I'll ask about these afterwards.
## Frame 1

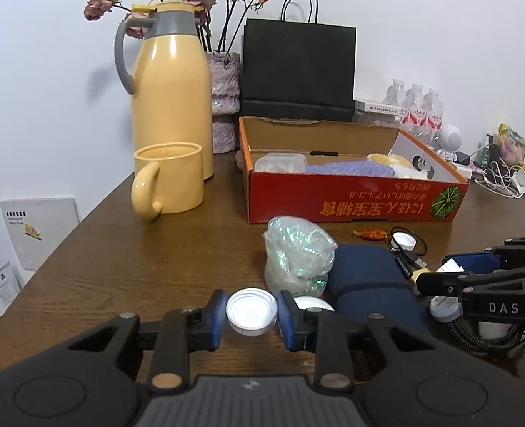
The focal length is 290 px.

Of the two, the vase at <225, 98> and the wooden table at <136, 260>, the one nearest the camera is the wooden table.
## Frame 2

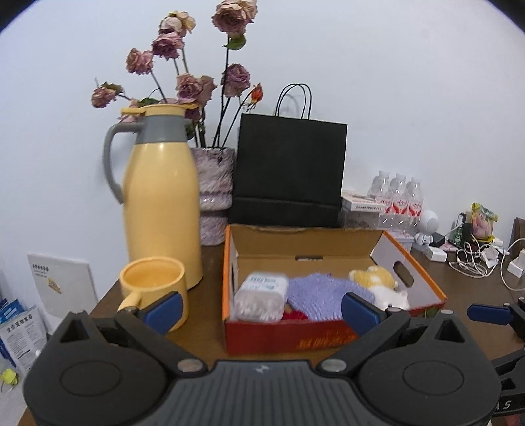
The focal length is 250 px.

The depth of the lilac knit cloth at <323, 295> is 35.7 cm.
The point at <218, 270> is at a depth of 48.6 cm.
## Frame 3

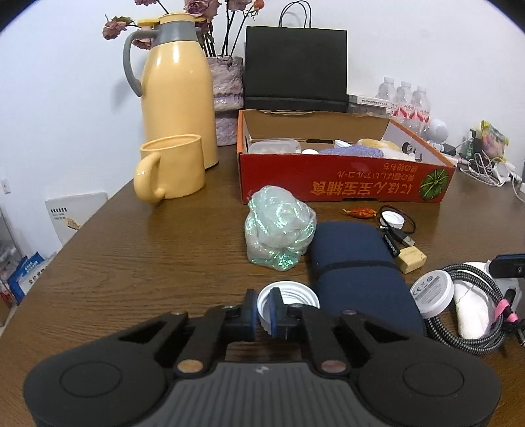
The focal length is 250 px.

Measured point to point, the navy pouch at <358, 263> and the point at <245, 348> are 9.8 cm apart.
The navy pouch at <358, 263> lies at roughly 16.8 cm from the camera.
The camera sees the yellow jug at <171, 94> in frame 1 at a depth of 38.9 cm.
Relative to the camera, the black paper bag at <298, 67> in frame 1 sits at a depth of 57.7 cm.
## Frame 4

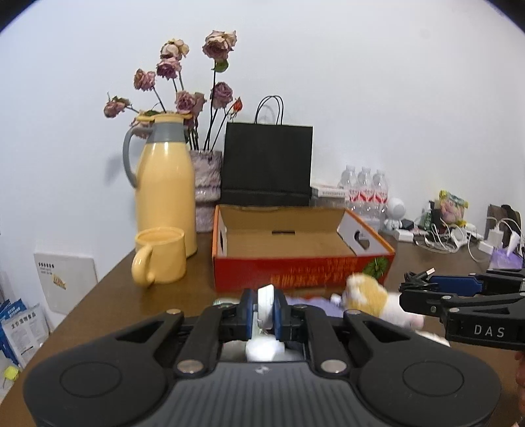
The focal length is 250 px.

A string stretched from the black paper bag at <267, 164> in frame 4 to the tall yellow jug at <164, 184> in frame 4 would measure 32.0 cm.
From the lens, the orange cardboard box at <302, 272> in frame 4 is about 39.0 cm away.
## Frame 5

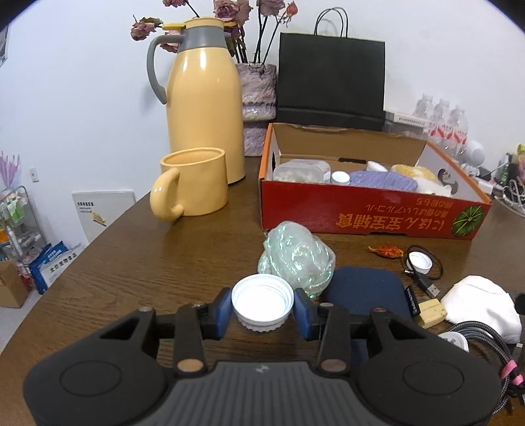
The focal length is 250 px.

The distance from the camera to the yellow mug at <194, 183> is 30.4 cm.
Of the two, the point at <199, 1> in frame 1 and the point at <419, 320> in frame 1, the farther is the point at <199, 1> in frame 1.
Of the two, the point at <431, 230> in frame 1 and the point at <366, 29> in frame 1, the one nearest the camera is the point at <431, 230> in frame 1.
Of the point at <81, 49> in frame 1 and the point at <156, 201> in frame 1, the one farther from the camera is the point at <81, 49> in frame 1.
